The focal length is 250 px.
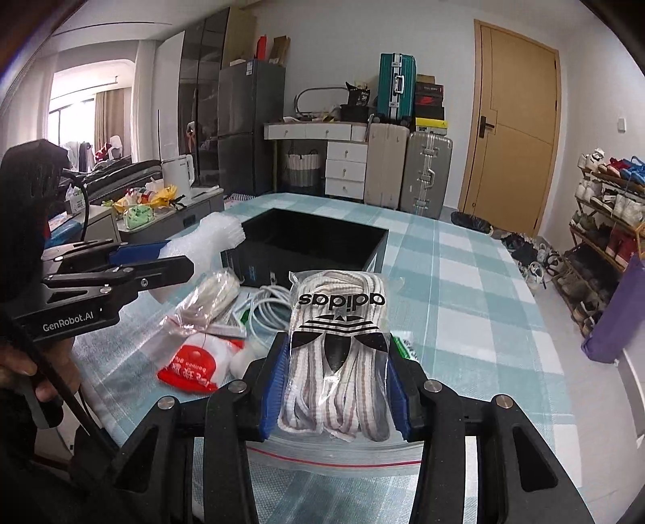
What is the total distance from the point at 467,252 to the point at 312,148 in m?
2.180

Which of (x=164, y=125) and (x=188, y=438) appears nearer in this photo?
(x=188, y=438)

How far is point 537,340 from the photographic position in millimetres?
257

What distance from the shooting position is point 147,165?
60.83 inches

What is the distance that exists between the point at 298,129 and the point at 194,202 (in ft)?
4.808

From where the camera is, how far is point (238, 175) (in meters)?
2.444

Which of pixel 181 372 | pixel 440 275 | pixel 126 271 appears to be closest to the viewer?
pixel 126 271

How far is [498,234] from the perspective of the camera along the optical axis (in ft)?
6.634

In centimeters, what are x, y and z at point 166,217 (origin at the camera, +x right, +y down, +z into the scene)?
(-74.8, -27.5, 89.8)

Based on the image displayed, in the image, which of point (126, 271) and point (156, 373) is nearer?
point (126, 271)

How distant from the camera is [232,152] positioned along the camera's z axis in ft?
7.643

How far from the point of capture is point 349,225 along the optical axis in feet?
1.155

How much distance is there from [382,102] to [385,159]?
0.527 meters

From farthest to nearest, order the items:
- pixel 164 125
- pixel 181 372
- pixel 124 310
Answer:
1. pixel 164 125
2. pixel 124 310
3. pixel 181 372

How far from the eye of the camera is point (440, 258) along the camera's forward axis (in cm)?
44.9

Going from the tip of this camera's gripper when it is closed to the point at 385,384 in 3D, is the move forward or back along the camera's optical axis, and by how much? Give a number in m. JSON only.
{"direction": "back", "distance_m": 0.041}

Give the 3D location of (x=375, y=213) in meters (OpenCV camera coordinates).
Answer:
(0.111, -0.176, 0.646)

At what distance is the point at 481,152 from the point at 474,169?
0.637 feet

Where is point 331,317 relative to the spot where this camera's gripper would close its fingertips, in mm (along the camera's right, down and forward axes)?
(-2, -19, -20)

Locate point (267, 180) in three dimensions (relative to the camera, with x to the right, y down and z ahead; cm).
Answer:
(-73.2, -109.0, 251.6)

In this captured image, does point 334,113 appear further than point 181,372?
Yes

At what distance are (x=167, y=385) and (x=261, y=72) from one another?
9.163 ft

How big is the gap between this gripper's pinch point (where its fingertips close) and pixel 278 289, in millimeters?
150

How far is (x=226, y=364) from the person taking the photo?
0.669ft

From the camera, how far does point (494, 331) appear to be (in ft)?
0.921

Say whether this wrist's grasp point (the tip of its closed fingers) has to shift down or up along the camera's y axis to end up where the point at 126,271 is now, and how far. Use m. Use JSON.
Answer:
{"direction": "up", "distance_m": 0.041}

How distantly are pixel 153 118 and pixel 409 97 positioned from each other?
362.6cm
